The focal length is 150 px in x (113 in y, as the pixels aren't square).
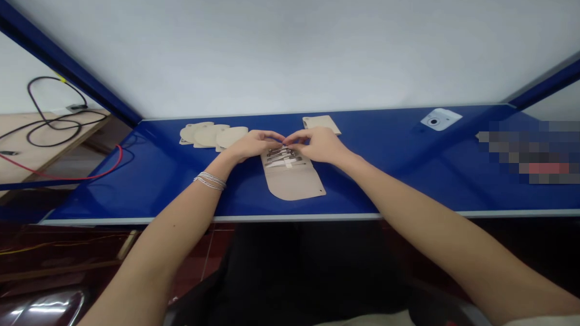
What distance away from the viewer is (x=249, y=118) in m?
0.481

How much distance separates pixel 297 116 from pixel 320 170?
0.272 meters

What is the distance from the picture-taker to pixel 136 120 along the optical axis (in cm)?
42.8

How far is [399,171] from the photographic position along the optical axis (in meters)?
0.611

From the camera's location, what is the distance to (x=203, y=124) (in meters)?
0.404

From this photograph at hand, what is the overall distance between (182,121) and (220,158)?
35.9 cm

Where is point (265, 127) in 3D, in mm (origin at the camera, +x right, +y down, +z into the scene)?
(-80, -151, 484)

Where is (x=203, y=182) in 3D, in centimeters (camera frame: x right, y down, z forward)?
(-13.9, 4.2, 23.0)

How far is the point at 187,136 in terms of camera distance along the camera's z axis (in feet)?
1.213

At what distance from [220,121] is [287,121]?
214 millimetres

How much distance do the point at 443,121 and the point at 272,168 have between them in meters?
0.426

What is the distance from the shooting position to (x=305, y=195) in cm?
27.8

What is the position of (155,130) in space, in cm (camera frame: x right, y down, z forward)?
(-45.5, -14.6, 47.8)

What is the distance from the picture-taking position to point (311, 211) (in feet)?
0.866

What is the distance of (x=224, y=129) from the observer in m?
0.393

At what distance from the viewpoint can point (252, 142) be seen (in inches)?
11.05
